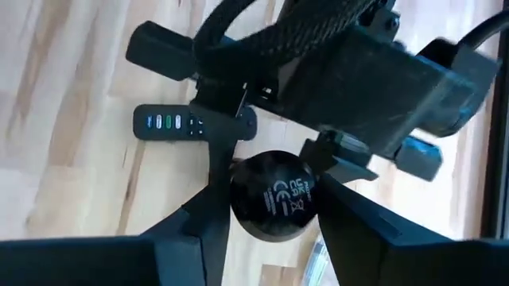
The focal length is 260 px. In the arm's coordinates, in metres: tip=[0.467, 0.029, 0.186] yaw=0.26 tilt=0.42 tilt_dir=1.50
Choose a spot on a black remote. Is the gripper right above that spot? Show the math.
Black remote: pixel (163, 122)
Going straight down, the gripper lands at: (279, 186)
Gap right in the image ≈ -0.083 m
Gap up in the image ≈ 0.045 m
Image right, in the arm's axes = (cos(yaw), sin(yaw)) = (cos(0.26), sin(0.26)) = (0.966, 0.257)
Image up, in the arm's axes = (-sin(yaw), cos(yaw)) = (-0.257, 0.966)
Move = gap right · image right + gap up · image up = -0.083 · (0.966, 0.257) + 0.045 · (-0.257, 0.966) = (-0.092, 0.022) m
New position = tip + move = (0.467, 0.029) + (-0.092, 0.022) = (0.375, 0.051) m
Distance to move = √((-0.092)² + 0.022²) = 0.095 m
Lined up (within 0.02 m)? 0.095 ≥ 0.02, so no
